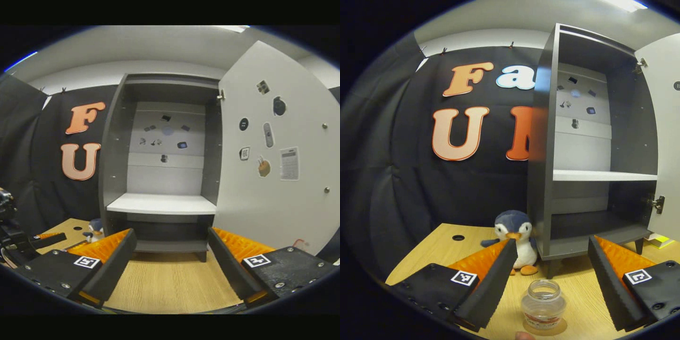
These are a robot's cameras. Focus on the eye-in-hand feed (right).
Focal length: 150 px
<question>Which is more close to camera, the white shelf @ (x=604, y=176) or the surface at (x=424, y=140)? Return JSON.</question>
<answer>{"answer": "white shelf @ (x=604, y=176)"}</answer>
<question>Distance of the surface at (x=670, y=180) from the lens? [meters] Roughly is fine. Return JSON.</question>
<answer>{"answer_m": 0.23}</answer>
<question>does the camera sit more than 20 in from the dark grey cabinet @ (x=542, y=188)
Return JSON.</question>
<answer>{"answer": false}</answer>
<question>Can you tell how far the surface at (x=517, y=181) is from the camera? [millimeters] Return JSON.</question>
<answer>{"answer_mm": 738}</answer>
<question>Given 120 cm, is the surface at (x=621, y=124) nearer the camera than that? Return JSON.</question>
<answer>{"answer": true}</answer>
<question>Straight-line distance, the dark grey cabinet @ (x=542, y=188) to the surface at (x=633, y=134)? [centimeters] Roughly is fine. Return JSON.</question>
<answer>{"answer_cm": 45}</answer>
